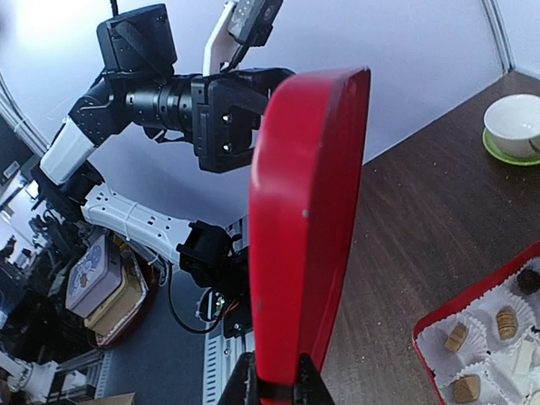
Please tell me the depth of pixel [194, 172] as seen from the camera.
Roughly 66.7 centimeters

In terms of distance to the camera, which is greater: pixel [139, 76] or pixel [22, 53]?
Pixel [22, 53]

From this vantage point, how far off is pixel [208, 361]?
Roughly 46.5 centimeters

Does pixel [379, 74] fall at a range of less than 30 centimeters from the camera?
No

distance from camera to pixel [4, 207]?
Roughly 273.6 centimeters

